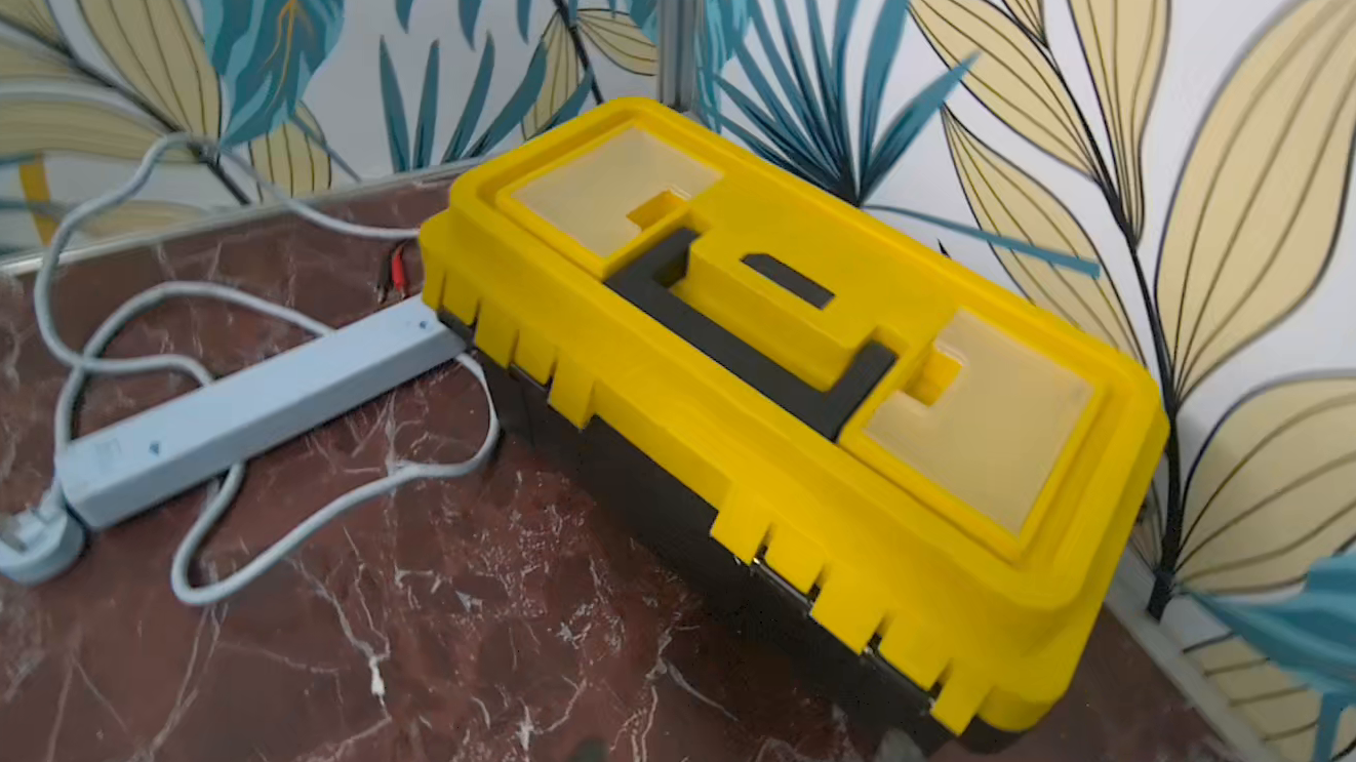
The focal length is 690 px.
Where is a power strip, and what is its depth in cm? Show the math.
Pixel: (158, 452)
Opposite edges: (242, 371), (276, 447)
Span in the image = √((276 − 242)² + (447 − 371)²) = 83 px
Real span ≈ 5.0 cm
Distance from the camera = focal length × real span ÷ span in the image = 690 × 5.0 ÷ 83 = 41.6 cm
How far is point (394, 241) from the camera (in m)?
0.58
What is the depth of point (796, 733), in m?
0.37
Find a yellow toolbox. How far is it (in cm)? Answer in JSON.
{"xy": [863, 440], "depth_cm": 27.6}
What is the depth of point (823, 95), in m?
0.60
